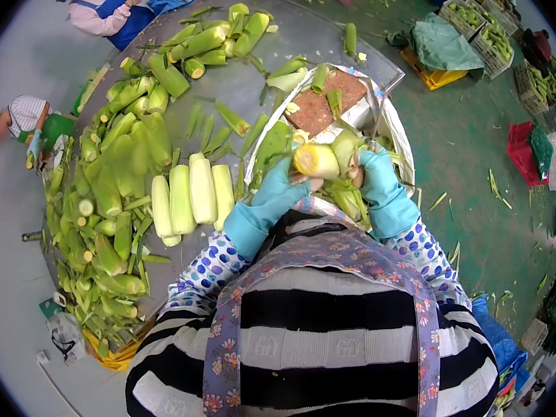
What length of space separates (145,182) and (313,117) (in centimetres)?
62.0

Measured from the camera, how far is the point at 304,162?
0.326 meters

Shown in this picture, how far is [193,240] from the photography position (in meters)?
0.653

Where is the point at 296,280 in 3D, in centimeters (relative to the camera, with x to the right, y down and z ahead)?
(1.7, 6.5, 18.7)

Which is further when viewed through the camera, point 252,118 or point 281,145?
point 252,118

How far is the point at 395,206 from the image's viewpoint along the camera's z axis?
0.315 m

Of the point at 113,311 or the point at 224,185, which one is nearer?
the point at 224,185

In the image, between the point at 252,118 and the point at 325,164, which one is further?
the point at 252,118

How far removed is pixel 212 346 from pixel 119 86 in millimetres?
918

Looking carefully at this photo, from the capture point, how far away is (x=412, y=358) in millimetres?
121

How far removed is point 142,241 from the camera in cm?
68.6

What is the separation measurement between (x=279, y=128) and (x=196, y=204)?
282mm

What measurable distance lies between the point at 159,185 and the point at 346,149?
0.517 meters

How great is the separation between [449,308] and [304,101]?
570 mm

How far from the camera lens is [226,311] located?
180 millimetres

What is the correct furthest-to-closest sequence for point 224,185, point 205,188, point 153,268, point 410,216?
point 153,268 > point 224,185 > point 205,188 > point 410,216

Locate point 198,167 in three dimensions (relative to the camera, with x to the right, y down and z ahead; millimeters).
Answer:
(-204, -105, 513)

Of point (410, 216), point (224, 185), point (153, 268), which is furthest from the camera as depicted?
point (153, 268)

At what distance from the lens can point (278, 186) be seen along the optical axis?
0.373 meters

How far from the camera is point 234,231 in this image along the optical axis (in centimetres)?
36.3

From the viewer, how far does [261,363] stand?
13.5 cm

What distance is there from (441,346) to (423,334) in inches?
1.26

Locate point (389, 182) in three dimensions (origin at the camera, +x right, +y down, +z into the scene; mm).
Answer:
(183, -43, 314)
